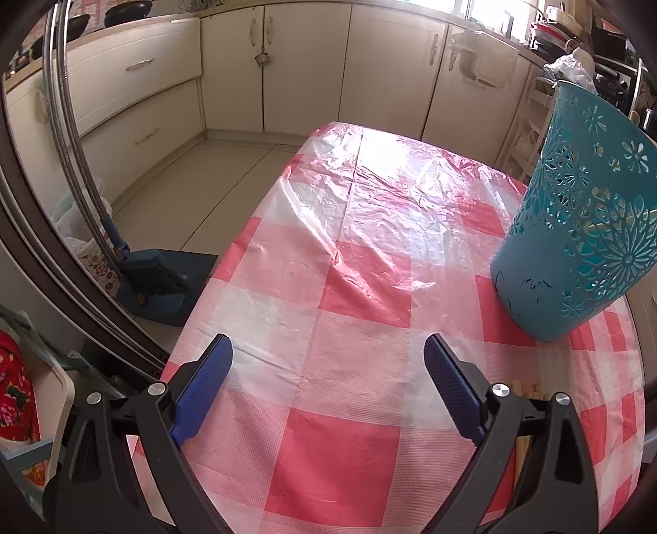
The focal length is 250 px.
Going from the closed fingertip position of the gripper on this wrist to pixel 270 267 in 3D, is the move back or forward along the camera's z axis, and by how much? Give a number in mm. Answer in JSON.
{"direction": "forward", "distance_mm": 23}

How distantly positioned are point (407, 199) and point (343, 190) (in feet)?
0.198

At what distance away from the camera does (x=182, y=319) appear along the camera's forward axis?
53.3cm

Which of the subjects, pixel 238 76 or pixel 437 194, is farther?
pixel 238 76

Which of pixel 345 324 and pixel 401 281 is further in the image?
pixel 401 281

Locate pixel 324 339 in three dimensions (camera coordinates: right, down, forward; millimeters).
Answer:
(-1, 38, 129)

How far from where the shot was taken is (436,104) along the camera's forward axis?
792mm

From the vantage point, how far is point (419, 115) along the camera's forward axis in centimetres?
85.6

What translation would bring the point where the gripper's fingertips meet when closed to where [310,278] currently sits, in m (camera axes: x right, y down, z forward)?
(-0.010, -0.028, 0.022)

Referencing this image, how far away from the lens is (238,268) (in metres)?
0.150

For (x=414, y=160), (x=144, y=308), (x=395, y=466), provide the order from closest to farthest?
(x=395, y=466) < (x=414, y=160) < (x=144, y=308)

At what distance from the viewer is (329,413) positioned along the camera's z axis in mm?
105

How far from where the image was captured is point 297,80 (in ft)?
2.830

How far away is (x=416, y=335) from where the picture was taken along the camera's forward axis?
136 millimetres

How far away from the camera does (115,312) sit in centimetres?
27.0

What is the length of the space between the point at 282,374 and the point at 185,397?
0.054 metres

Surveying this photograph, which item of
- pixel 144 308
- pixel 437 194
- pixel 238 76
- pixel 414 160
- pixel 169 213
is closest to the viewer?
pixel 437 194

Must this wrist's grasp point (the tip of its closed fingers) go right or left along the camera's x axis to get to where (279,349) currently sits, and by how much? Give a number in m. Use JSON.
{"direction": "left", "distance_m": 0.024}

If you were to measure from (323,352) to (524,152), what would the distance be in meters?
1.011

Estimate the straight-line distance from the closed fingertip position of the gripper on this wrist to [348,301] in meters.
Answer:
0.025

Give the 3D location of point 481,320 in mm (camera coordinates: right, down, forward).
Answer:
(105, 36, 146)

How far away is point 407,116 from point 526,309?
1.006 metres

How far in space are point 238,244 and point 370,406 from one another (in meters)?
0.126

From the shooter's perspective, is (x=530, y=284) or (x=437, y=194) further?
(x=437, y=194)

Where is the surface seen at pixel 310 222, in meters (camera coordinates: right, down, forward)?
(-0.012, -0.033, 0.182)

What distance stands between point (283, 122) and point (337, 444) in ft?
4.056

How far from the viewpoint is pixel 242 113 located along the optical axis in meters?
1.039
